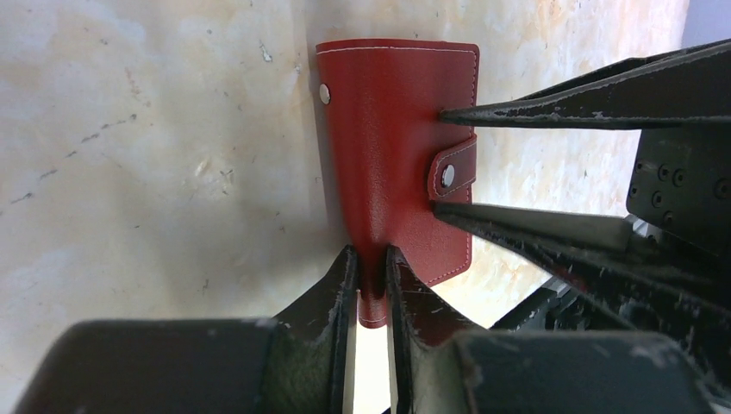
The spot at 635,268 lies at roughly 0.103 metres from the camera.
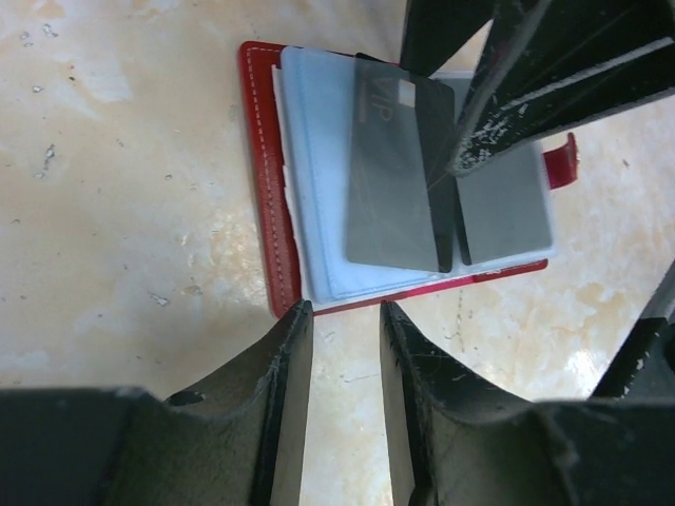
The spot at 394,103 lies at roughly 0.191 metres from the camera.
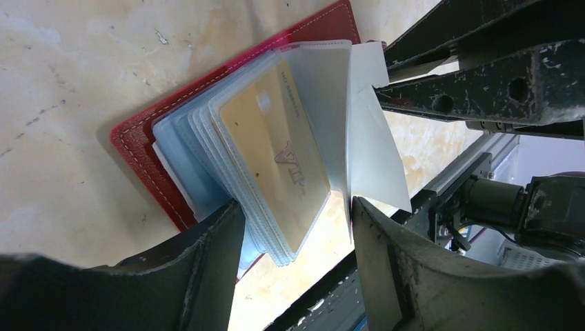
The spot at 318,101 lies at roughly 0.148 metres from the camera.
